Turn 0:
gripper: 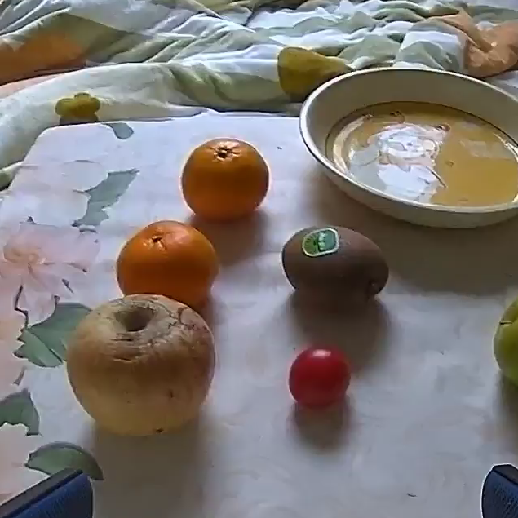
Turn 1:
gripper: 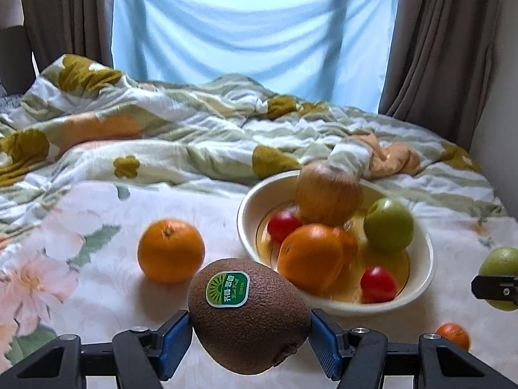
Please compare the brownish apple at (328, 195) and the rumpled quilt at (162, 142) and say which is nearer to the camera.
the brownish apple

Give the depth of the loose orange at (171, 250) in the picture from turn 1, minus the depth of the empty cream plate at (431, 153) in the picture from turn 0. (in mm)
-190 millimeters

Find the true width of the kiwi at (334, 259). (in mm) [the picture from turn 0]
39 millimeters

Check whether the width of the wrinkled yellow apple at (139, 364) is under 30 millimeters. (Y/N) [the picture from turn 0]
N

